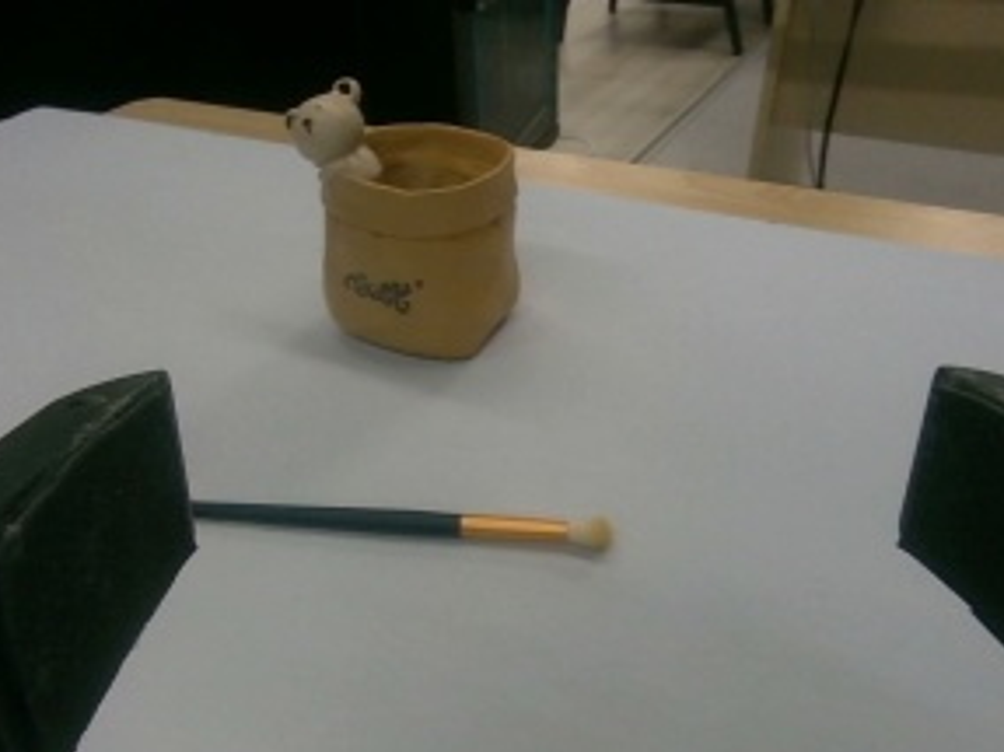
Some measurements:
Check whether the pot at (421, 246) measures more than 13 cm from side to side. Nope.
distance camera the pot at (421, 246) 0.288 m.
